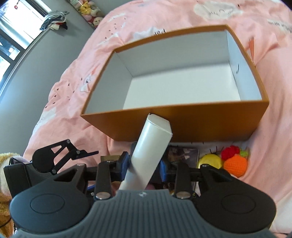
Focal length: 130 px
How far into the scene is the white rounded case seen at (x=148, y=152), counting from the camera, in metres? It's roughly 0.117 metres from the lens.
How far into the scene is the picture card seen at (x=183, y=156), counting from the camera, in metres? It's roughly 0.240 metres from the lens.
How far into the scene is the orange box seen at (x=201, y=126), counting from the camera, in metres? It's roughly 0.187 metres from the lens.
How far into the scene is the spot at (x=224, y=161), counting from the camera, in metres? It's roughly 0.202 metres from the lens.
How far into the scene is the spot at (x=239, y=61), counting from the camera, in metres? It's roughly 0.196 metres from the lens.
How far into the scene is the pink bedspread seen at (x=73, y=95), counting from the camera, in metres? It's roughly 0.449 metres from the lens.
